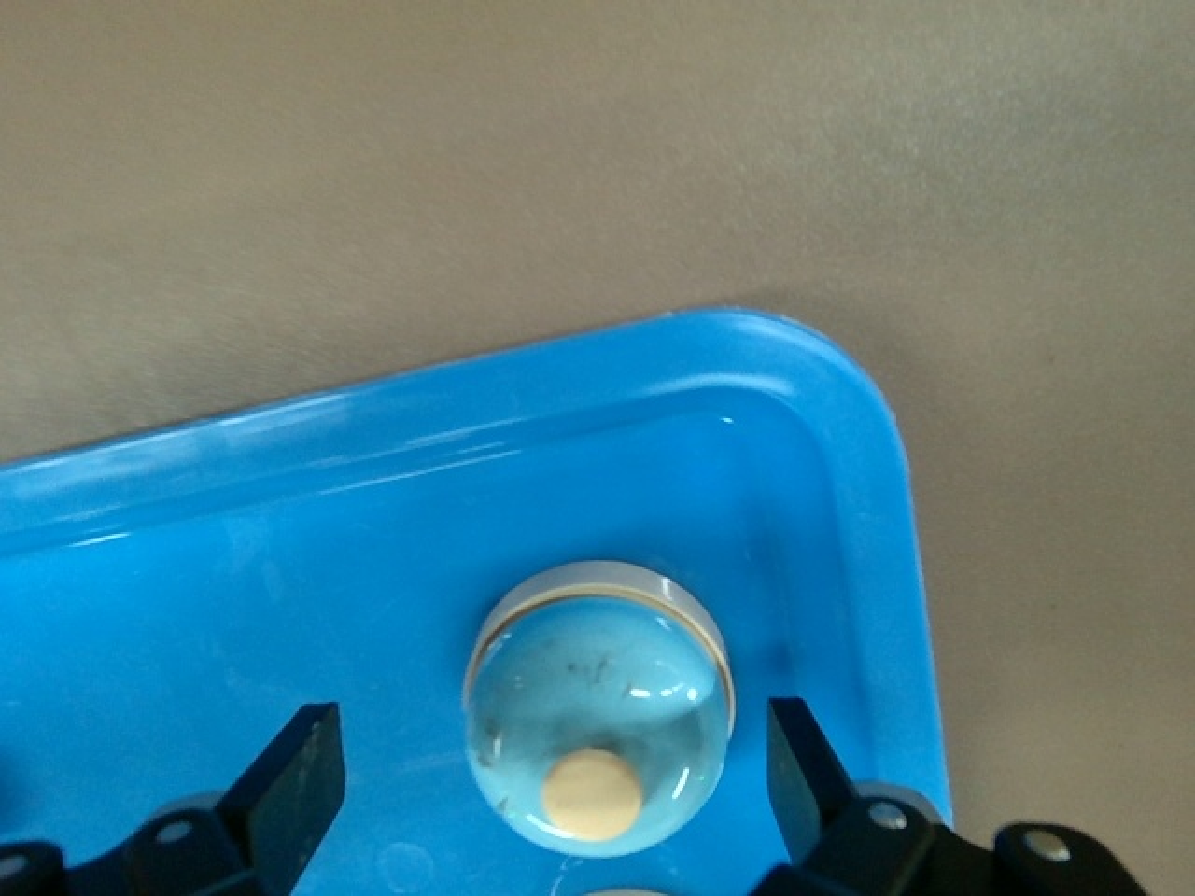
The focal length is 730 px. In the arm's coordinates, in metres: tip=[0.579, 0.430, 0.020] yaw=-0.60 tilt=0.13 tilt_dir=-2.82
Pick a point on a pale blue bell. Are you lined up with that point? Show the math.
Pale blue bell: at (598, 719)
Where the gripper would land: (553, 714)
Offset right in the picture ~ 0.011 m
Offset up in the picture ~ 0.010 m
Picture right, in the arm's axes = (cos(yaw), sin(yaw)) = (cos(-0.60), sin(-0.60)) = (0.825, -0.565)
Picture up, in the arm's axes = (-sin(yaw), cos(yaw)) = (0.565, 0.825)
Move = offset right * picture right + offset up * picture up = 0.011 * (0.825, -0.565) + 0.010 * (0.565, 0.825) = (0.015, 0.002) m
Target = tip + move = (0.579, 0.430) + (0.015, 0.002) = (0.594, 0.432) m
Length of the move = sqrt(0.015**2 + 0.002**2) = 0.015 m
Lined up (within 0.02 m)? 0.015 < 0.02, so yes
